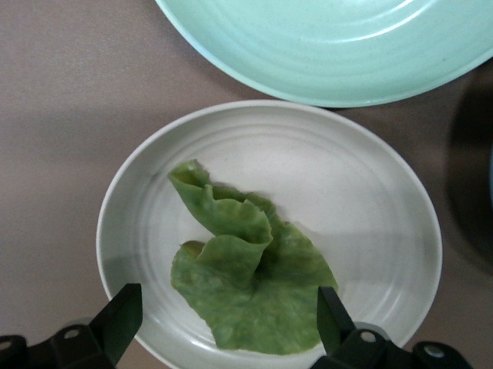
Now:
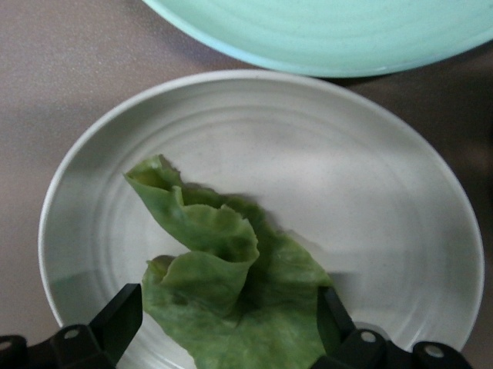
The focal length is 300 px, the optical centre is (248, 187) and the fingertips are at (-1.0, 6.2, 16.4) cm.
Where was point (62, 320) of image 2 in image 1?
[110, 294]
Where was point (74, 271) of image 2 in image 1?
[119, 253]
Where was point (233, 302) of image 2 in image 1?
[250, 277]
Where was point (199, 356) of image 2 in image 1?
[216, 326]
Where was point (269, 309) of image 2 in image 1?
[277, 285]
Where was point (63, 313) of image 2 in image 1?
[110, 287]
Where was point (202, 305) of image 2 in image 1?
[225, 279]
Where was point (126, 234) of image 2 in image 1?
[162, 223]
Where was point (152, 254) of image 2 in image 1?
[182, 240]
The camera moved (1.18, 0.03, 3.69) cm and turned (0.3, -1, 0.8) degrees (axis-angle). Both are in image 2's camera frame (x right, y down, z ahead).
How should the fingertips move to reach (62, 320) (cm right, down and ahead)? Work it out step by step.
In image 1: (110, 294)
Lens distortion: small
Without the rotation = (110, 294) rotated by (-0.3, 1, -0.8) degrees = (118, 297)
Disparity in x = 118 - 62 = 56 px
Pixels from centre = 118 - 248 = -130 px
Depth = (focal length * move right - pixels from centre * move ahead) / disparity = (300 * 1.18 - (-130) * 3.69) / 56 = (354 - (-479.7)) / 56 = 833.7 / 56 = 14.9 cm
Right of the camera ≈ -9.4 cm
Down from the camera ≈ 6.7 cm
Offset = (right, down, depth) - fingertips = (-9.4, 6.7, 14.9) - (-1.0, 6.2, 16.4) = (-8.4, 0.5, -1.5) cm
Between the fingers? no
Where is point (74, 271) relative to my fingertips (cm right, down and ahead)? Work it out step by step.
In image 1: (119, 253)
Lens distortion: small
Without the rotation = (119, 253) rotated by (-0.3, 1, -0.8) degrees = (126, 256)
Disparity in x = 126 - 74 = 52 px
Pixels from centre = 126 - 248 = -122 px
Depth = (focal length * move right - pixels from centre * move ahead) / disparity = (300 * 1.18 - (-122) * 3.69) / 52 = (354 - (-450.18)) / 52 = 804.18 / 52 = 15.5 cm
Right of the camera = (x - centre x) * depth / focal length = (74 - 248) * 15.5 / 300 = -9.0 cm
Down from the camera = (y - centre y) * depth / focal length = (271 - 187) * 15.5 / 300 = 4.3 cm
Offset = (right, down, depth) - fingertips = (-9.0, 4.3, 15.5) - (-1.0, 6.2, 16.4) = (-8.0, -1.9, -0.9) cm
Between the fingers? no
